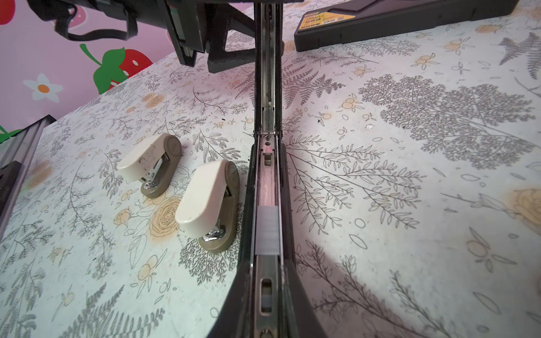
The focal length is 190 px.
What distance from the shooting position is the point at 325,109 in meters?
0.201

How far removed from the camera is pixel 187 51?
18.0 centimetres

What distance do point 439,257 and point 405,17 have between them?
270mm

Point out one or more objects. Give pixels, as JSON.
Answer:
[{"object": "raised lid", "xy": [268, 73]}]

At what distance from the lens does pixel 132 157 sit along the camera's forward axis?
6.91 inches

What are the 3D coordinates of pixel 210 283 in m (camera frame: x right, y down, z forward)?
(-0.038, 0.075, 0.127)

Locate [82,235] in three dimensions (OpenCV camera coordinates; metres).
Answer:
(-0.185, 0.067, 0.190)

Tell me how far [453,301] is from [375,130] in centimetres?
11.6

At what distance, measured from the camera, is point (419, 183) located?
0.418ft

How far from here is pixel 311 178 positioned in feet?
0.504

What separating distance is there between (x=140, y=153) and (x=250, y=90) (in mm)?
162

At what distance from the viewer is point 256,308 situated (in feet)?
0.213

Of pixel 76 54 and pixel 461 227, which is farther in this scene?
pixel 76 54

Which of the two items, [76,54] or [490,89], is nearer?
[490,89]

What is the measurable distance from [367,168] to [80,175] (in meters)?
0.358

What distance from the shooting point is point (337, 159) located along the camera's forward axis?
157 millimetres

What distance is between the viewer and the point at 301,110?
0.212 m

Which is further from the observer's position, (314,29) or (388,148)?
(314,29)
